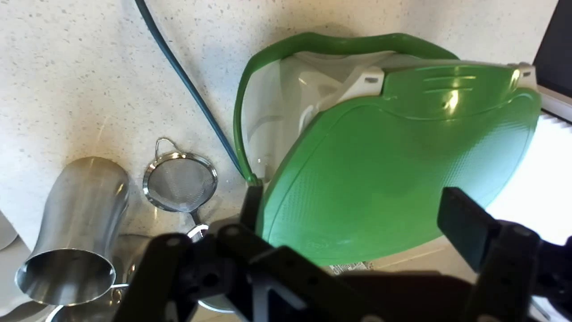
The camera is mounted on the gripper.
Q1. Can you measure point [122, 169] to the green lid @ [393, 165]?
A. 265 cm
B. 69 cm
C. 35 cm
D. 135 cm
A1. C

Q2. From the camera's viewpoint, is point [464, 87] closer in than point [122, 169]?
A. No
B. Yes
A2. B

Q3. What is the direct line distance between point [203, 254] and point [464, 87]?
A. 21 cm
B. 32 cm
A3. A

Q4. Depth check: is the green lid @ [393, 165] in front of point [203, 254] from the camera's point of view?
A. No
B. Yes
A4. A

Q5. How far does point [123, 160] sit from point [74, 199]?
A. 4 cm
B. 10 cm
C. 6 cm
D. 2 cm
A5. B

